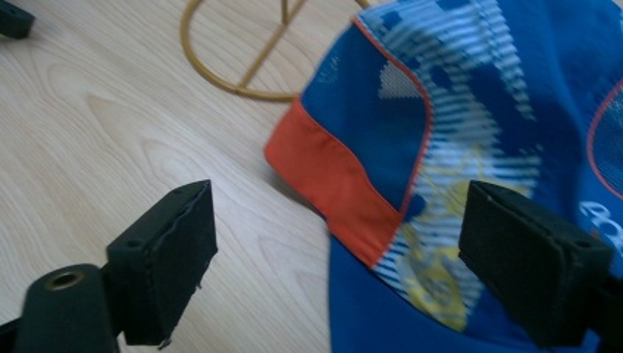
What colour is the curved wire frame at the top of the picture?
Gold or brass
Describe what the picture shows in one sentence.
A patterned blue fabric item with an orange band lies on a pale wood-grain surface near a gold-coloured wire frame, with two black gripper fingers in the foreground.
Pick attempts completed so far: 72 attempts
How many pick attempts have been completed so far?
72 attempts
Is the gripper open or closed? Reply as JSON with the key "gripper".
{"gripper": "open"}
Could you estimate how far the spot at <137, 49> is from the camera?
23.6 cm.
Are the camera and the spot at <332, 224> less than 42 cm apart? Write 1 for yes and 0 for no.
1
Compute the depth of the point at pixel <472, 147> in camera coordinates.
13.8 cm.
